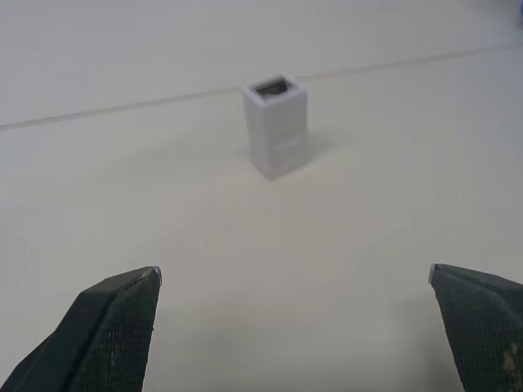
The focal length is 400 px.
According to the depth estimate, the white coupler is 15.2 cm from the camera.
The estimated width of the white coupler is 2.6 cm.
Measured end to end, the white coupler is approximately 4.0 cm.
